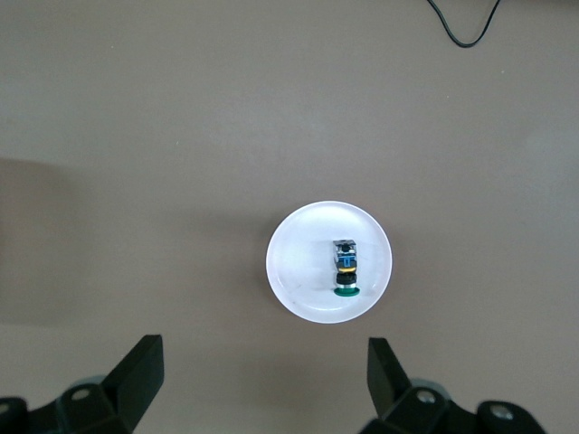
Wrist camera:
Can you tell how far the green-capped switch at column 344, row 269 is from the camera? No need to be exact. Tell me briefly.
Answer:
50 cm or so.
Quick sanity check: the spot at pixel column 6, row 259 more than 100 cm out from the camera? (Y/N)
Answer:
N
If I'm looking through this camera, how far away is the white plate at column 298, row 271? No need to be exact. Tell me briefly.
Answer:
Approximately 53 cm.
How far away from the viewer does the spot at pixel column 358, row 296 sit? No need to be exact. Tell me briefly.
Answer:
Depth: 53 cm.
